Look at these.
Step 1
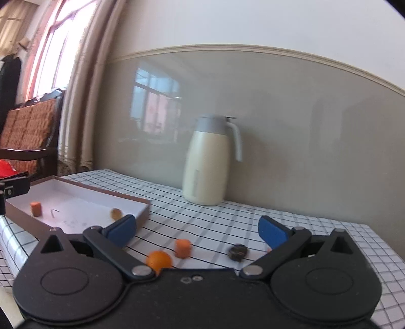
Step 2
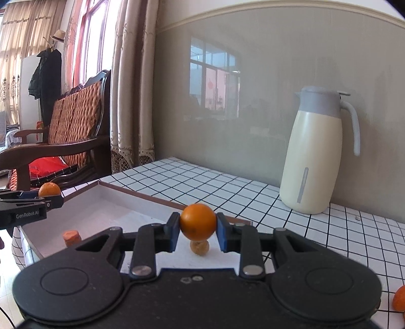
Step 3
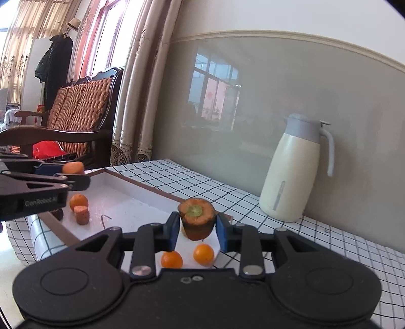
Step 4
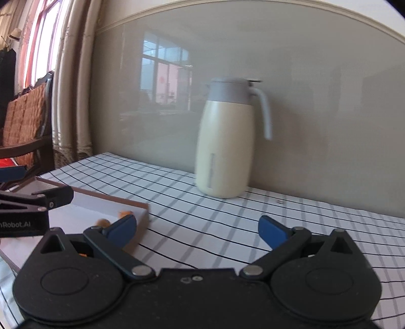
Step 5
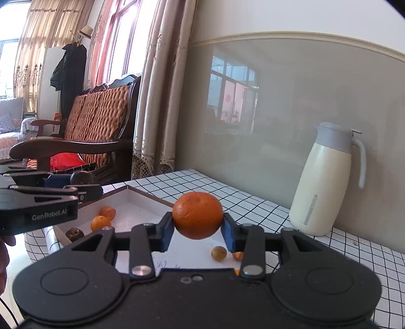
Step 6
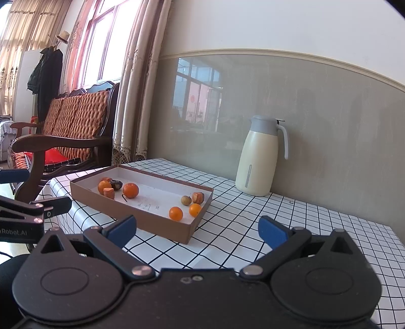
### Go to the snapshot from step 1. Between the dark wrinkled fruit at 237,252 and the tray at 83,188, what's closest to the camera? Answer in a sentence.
The dark wrinkled fruit is the nearer one.

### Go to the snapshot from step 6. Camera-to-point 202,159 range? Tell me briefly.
About 84.7 centimetres.

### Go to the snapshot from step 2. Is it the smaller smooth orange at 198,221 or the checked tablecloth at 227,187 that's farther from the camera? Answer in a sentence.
The checked tablecloth is deeper.

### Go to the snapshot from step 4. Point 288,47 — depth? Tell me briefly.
36.2 centimetres.

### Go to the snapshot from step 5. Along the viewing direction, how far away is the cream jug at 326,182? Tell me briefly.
About 35.3 centimetres.

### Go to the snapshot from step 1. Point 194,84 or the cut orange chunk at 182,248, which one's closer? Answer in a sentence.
The cut orange chunk at 182,248 is nearer the lens.

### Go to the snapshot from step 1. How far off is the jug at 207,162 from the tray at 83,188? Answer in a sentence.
I get 35.2 centimetres.

